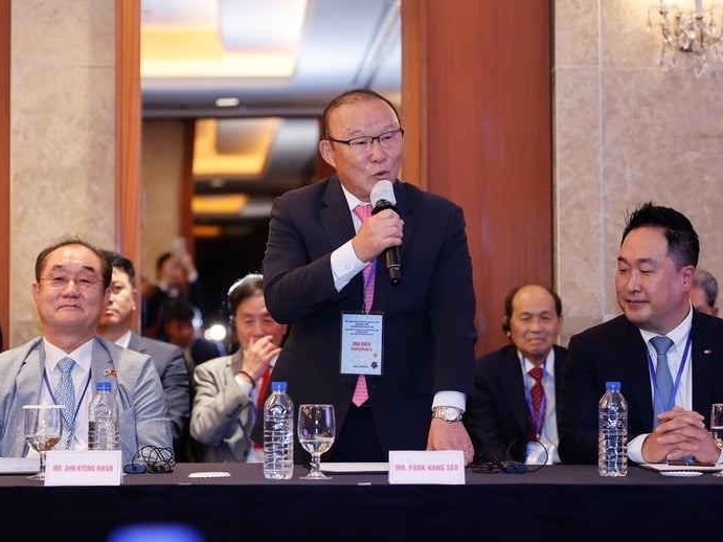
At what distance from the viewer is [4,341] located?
27.6 feet

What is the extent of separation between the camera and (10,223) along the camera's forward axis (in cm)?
845

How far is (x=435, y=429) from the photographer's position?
488cm

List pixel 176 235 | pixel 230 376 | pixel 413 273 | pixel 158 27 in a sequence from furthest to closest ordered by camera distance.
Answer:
pixel 176 235 > pixel 158 27 > pixel 230 376 > pixel 413 273

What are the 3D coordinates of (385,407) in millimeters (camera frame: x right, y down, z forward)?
(60, 341, 5113)

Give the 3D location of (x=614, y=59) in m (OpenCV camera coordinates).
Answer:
(1.06, -0.89, 8.57)

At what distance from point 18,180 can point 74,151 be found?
0.86 ft

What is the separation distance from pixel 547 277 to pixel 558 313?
419 millimetres

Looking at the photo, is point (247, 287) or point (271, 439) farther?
point (247, 287)

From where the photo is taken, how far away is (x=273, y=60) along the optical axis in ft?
53.0

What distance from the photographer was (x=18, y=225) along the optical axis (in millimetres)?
8440

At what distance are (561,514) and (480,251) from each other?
15.0 feet

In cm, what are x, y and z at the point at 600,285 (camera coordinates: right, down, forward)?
(99, 6, 851)

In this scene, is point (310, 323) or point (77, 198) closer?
point (310, 323)

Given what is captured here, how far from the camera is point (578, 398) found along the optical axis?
5.70m

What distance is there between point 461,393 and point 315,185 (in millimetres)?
780

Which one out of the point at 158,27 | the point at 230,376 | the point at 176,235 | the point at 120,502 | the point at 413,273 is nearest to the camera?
the point at 120,502

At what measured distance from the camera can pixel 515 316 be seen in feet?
26.8

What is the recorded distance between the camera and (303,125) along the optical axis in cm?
1952

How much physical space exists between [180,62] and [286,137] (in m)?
3.65

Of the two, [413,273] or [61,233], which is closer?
[413,273]

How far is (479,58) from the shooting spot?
862 centimetres

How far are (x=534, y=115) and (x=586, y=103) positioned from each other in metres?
0.24
